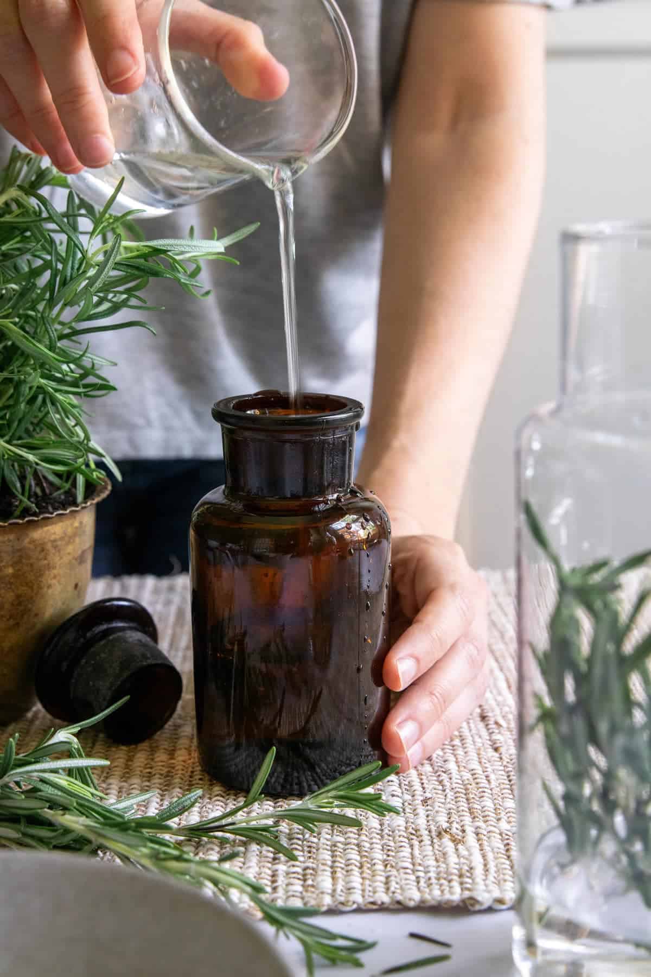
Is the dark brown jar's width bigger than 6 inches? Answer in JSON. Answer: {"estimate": false}
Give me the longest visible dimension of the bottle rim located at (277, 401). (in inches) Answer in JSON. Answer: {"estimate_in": 2.1}
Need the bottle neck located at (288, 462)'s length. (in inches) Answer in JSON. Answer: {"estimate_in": 1.8}
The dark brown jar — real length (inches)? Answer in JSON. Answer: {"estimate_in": 5.6}
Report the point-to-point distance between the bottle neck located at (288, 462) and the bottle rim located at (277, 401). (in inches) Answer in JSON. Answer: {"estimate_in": 1.8}
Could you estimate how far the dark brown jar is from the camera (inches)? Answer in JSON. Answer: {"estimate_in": 22.7}
